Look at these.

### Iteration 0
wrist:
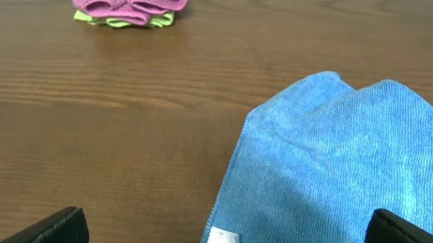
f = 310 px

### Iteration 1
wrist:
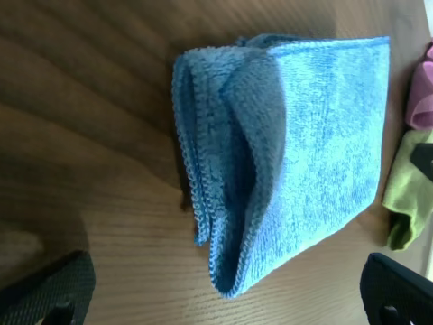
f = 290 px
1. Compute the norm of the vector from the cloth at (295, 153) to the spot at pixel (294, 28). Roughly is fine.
Best guess: 0.09m.
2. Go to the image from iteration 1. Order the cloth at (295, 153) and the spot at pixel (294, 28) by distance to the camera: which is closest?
Should be the cloth at (295, 153).
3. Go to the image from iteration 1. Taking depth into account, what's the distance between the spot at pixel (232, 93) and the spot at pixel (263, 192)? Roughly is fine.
Approximately 0.04m.
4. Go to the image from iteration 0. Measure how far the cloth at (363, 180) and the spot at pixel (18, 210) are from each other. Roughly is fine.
~0.28m
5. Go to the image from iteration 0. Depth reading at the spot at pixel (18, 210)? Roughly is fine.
It's 0.24m away.
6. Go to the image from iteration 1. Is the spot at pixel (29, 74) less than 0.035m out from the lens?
no
